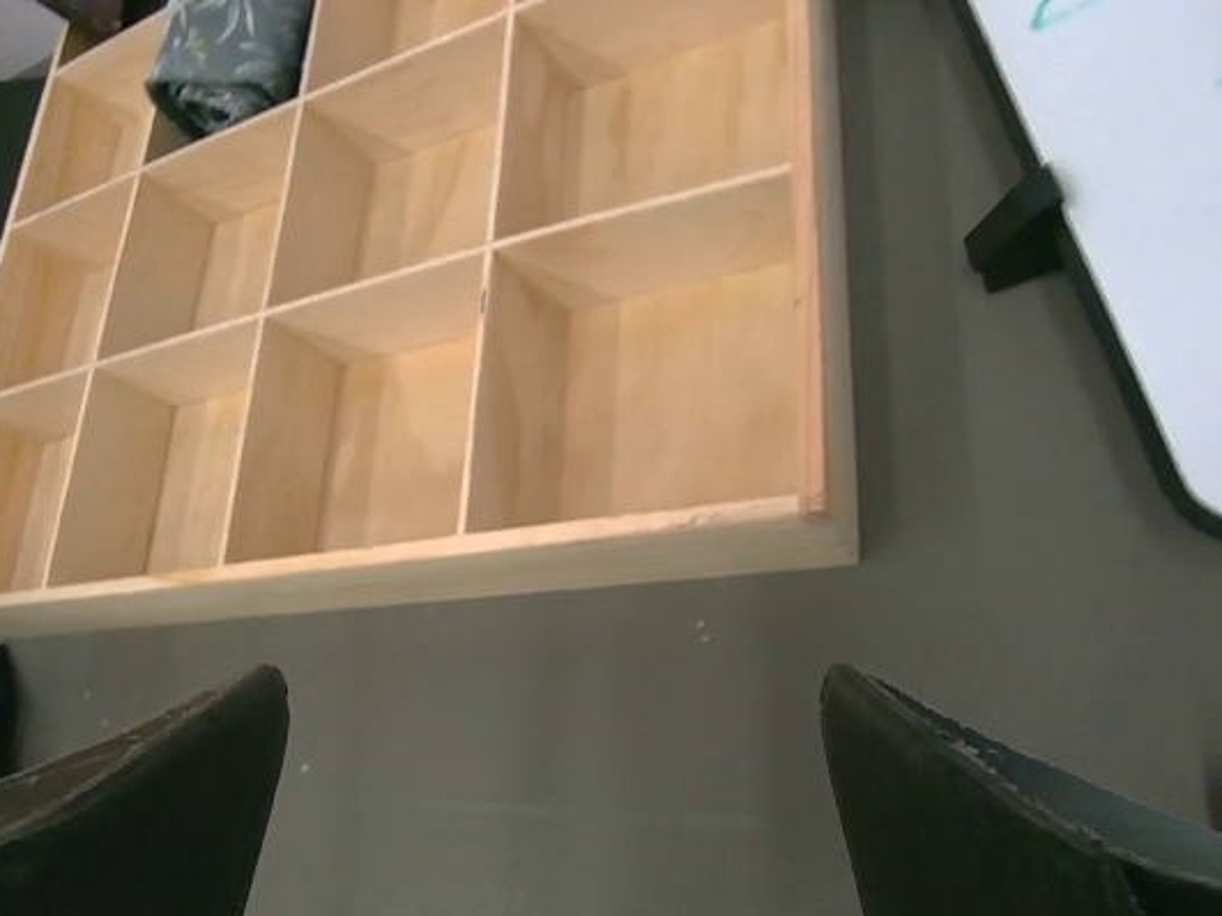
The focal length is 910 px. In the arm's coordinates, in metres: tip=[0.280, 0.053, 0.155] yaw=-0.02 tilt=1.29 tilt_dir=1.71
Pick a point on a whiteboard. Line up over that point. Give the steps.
Whiteboard: pixel (1165, 113)
Going straight down, the gripper lands at: (782, 787)
Error right in the picture ≈ 0.125 m
Error up in the picture ≈ 0.151 m
Picture right, in the arm's axes = (cos(yaw), sin(yaw)) = (cos(-0.02), sin(-0.02)) = (1.000, -0.020)
Picture up, in the arm's axes = (-sin(yaw), cos(yaw)) = (0.020, 1.000)
Move = error right · picture right + error up · picture up = 0.125 · (1.000, -0.020) + 0.151 · (0.020, 1.000) = (0.128, 0.148) m
New position = tip + move = (0.280, 0.053) + (0.128, 0.148) = (0.408, 0.201) m
Distance to move = √(0.128² + 0.148²) = 0.196 m
Lined up already (within 0.02 m)? 0.196 ≥ 0.02, so no
